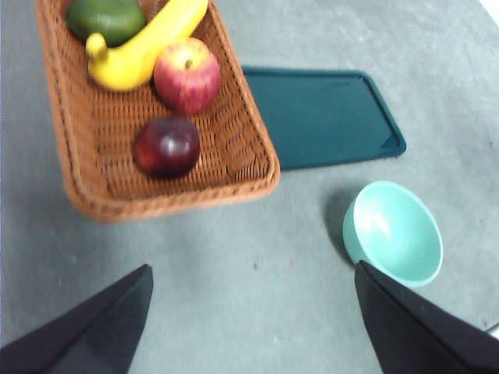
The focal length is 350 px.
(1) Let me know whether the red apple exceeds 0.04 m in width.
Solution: Yes.
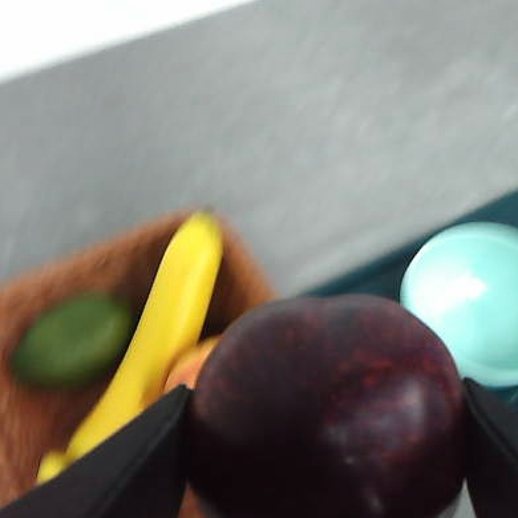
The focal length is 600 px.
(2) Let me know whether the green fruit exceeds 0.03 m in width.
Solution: Yes.
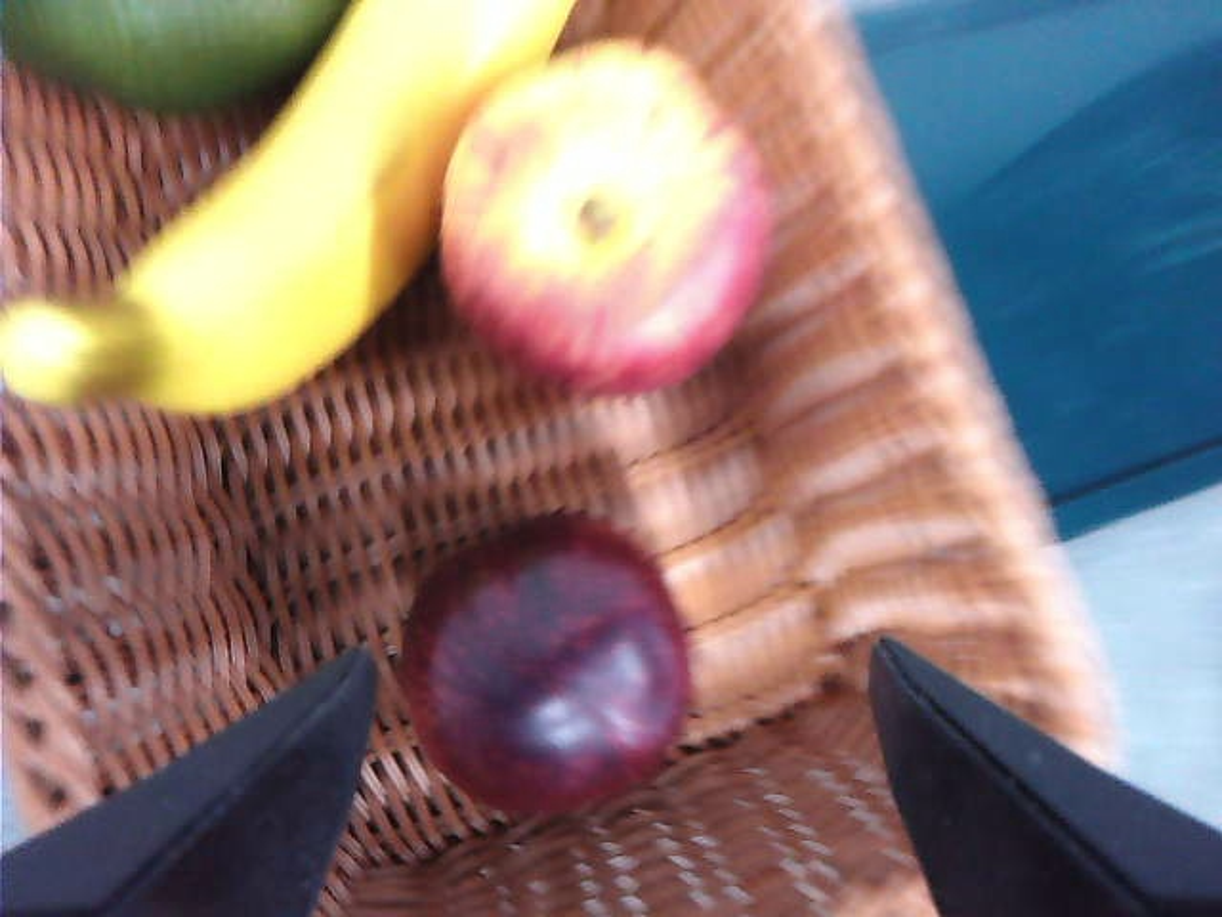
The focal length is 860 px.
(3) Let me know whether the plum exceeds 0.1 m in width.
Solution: No.
